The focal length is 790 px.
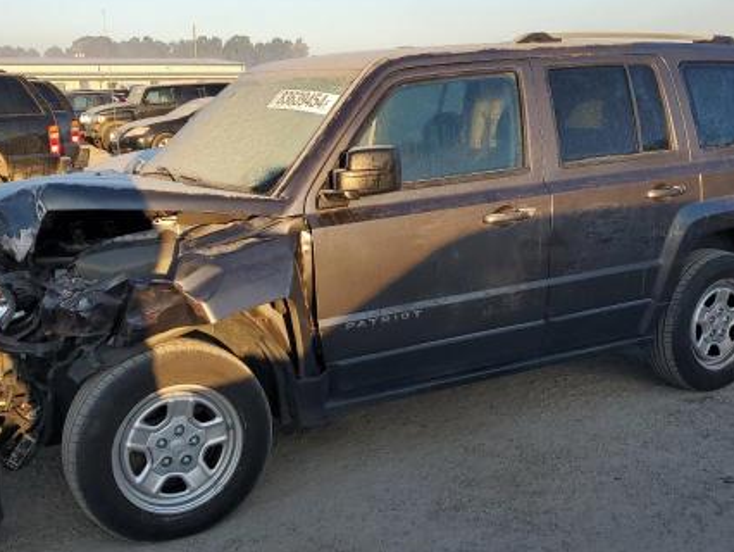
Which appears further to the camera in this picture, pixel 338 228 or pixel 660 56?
pixel 660 56

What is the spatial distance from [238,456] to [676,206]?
274 cm

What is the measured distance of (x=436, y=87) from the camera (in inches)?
151

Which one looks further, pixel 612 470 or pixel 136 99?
pixel 136 99

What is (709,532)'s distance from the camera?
3337 mm

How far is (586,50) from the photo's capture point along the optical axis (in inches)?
168

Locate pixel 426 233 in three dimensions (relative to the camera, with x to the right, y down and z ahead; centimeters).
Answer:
(28, -20, 371)

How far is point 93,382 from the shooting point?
3.14m

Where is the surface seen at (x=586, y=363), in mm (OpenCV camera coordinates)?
(1488, 590, 5382)

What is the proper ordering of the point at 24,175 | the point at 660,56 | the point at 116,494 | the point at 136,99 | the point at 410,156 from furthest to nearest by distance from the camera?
the point at 136,99 → the point at 24,175 → the point at 660,56 → the point at 410,156 → the point at 116,494

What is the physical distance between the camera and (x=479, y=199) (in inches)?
151

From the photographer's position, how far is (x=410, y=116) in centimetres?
378

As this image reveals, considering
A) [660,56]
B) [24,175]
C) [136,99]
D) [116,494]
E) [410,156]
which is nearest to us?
[116,494]

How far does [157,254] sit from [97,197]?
336 mm

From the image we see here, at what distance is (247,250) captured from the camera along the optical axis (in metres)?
3.31

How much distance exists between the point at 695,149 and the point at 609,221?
2.55 feet

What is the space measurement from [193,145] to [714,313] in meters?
3.20

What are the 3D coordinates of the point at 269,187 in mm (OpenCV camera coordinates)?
(-441, -401, 3575)

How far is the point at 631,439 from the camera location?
167 inches

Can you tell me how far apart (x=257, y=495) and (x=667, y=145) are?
2897mm

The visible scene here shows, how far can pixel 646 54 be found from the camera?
445cm

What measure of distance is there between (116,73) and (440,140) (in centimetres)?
6399
